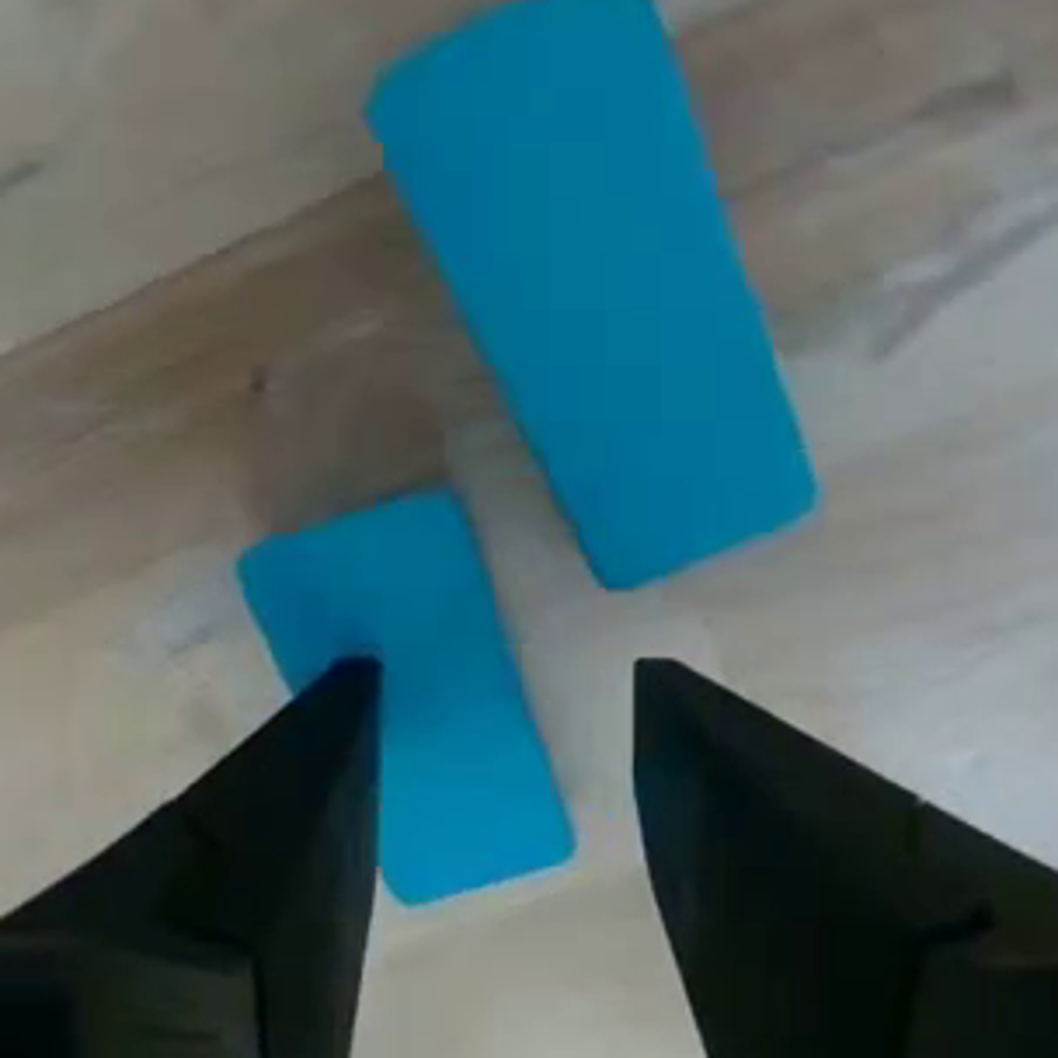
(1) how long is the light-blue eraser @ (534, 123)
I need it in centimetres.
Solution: 5
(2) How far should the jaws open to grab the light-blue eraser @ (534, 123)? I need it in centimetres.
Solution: 2
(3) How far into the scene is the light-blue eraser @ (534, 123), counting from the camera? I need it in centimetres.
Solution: 8
